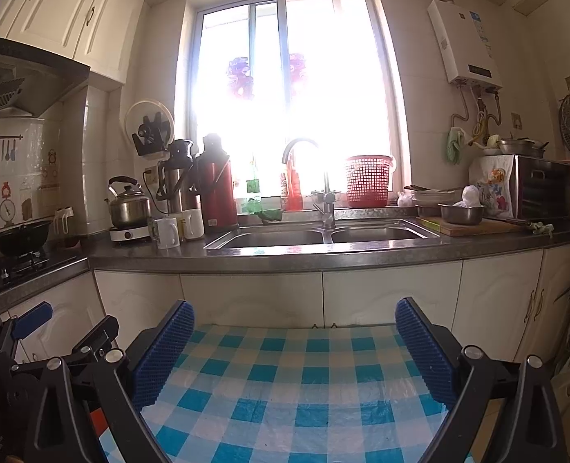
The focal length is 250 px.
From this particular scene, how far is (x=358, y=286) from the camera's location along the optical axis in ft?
2.040

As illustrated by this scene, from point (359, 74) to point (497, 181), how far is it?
0.878 m

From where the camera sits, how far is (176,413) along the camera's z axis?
34.0cm

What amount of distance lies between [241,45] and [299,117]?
23.64 inches

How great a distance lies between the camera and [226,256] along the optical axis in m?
0.624

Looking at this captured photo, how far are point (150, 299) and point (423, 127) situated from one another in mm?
1322

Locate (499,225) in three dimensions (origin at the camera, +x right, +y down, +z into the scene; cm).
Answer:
(72.4, -2.0, 62.6)

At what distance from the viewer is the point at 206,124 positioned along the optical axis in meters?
1.265

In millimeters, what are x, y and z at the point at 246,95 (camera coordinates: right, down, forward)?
(-214, -733, 1208)

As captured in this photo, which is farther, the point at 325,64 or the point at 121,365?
the point at 325,64

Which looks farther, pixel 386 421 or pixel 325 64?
pixel 325 64

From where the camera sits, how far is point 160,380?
3.05 inches

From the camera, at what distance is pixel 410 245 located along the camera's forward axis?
1.904 ft

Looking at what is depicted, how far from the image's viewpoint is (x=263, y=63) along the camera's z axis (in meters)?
1.168

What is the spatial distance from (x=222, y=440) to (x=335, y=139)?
125.8cm

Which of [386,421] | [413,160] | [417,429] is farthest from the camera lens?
[413,160]

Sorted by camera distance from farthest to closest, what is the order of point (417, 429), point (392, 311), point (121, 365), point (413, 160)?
point (413, 160), point (392, 311), point (417, 429), point (121, 365)

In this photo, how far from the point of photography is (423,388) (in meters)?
0.356

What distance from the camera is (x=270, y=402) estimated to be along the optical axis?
384mm

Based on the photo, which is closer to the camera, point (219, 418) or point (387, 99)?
point (219, 418)

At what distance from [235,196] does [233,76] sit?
704 millimetres

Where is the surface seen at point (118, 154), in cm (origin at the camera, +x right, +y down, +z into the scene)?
(-87.4, -39.7, 106.4)

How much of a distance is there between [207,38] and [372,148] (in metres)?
1.219
